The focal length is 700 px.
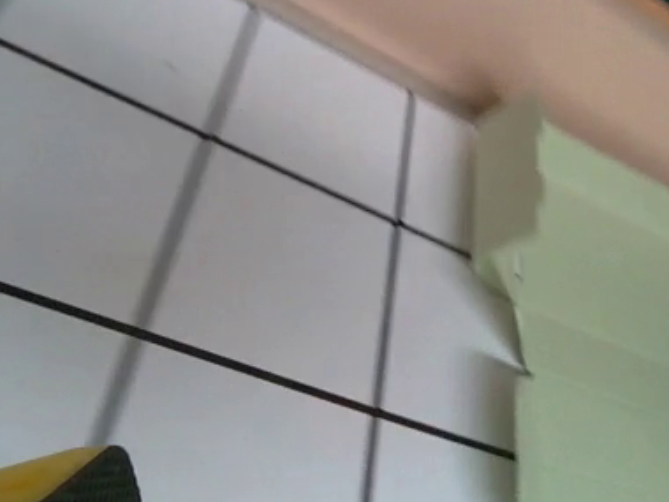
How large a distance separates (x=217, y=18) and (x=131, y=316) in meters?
0.17

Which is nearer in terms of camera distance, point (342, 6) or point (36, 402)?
point (36, 402)

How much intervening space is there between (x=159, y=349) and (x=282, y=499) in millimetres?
70

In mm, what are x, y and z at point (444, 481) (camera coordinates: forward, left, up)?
(289, -46, -96)

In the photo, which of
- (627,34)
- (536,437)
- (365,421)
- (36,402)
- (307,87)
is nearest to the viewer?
(36,402)

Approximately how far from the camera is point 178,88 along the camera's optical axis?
323 millimetres

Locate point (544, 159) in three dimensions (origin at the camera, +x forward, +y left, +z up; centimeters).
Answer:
(43.8, -13.6, 5.9)

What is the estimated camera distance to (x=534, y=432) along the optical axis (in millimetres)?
324

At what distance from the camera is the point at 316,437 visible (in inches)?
10.75

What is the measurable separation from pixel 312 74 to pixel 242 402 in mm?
183

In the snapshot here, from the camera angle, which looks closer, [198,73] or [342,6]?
[198,73]

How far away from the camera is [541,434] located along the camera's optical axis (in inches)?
12.81

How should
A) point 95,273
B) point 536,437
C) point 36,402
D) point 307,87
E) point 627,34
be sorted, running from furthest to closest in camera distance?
1. point 627,34
2. point 307,87
3. point 536,437
4. point 95,273
5. point 36,402

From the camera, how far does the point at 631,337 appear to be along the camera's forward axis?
1.290ft

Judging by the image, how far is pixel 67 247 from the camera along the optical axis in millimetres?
264

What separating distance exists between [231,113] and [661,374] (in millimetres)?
281

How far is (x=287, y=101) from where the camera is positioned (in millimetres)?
352

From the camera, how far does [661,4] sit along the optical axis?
37.4 cm

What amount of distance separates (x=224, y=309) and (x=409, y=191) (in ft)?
0.42

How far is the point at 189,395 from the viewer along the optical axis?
25.8 cm

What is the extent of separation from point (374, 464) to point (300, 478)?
0.107ft

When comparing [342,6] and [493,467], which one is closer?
[493,467]

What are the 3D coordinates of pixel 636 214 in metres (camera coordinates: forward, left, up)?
(0.460, -0.209, 0.025)
